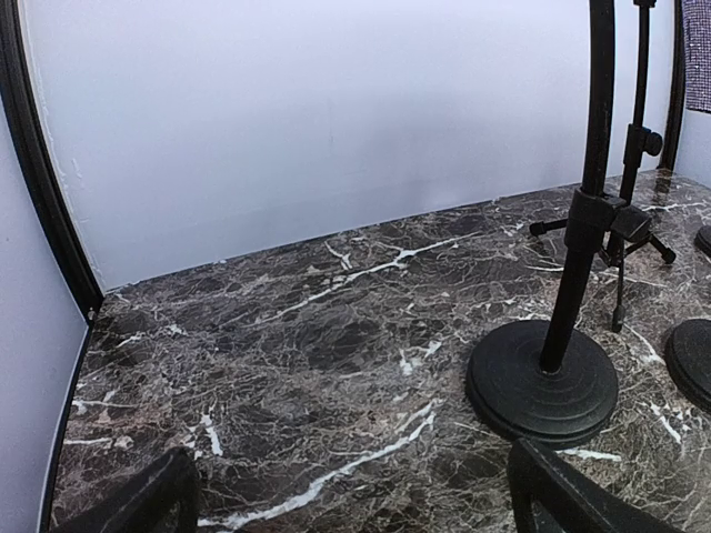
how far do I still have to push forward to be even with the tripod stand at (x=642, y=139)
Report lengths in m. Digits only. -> 0.225
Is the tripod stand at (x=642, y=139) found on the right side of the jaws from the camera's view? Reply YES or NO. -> YES
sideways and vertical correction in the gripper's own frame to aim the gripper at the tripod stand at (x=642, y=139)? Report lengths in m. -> right 0.266, up 0.088
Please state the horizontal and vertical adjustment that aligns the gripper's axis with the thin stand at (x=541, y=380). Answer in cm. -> right 12.7, down 7.3
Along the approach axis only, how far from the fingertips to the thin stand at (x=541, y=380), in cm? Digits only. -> 11.3
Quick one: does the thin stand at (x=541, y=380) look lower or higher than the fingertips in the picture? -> higher
